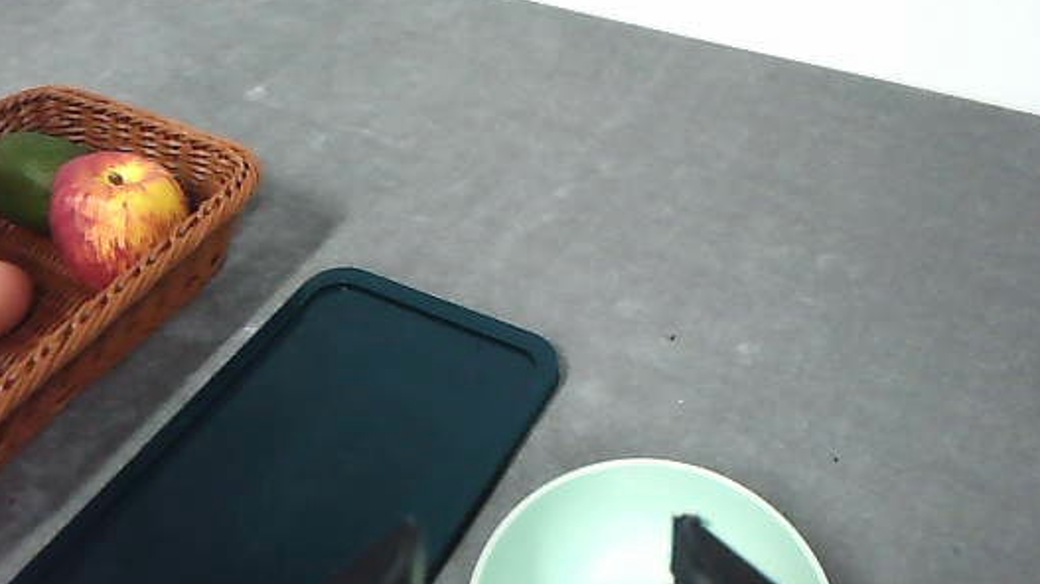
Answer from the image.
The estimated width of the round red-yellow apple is 6.8 cm.
